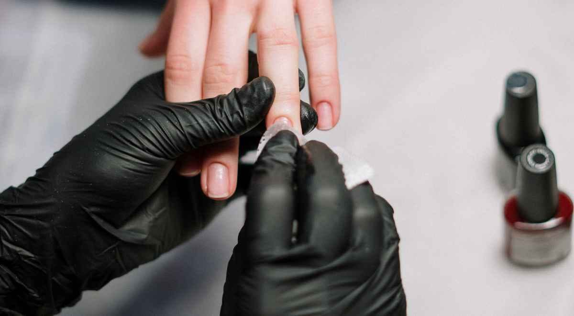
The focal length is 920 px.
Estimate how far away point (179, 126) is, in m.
0.382
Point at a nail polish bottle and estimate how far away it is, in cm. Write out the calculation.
Pixel: (516, 126)
Opposite edges: (506, 189), (525, 73)
Span in the image = sqrt((525 - 506)^2 + (189 - 73)^2) = 118 px
True span: about 5.4 cm
Depth = focal length * true span / span in the image = 920 * 5.4 / 118 = 42.1 cm
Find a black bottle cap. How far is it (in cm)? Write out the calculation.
Pixel: (536, 184)
Opposite edges: (536, 144), (537, 222)
Span in the image = sqrt((537 - 536)^2 + (222 - 144)^2) = 78 px
True span: about 3.3 cm
Depth = focal length * true span / span in the image = 920 * 3.3 / 78 = 38.9 cm
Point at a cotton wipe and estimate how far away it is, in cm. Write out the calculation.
Pixel: (345, 157)
Opposite edges: (267, 129), (371, 175)
Span in the image = sqrt((371 - 267)^2 + (175 - 129)^2) = 114 px
True span: about 4.4 cm
Depth = focal length * true span / span in the image = 920 * 4.4 / 114 = 35.5 cm
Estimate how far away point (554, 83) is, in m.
0.472
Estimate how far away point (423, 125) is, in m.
0.469
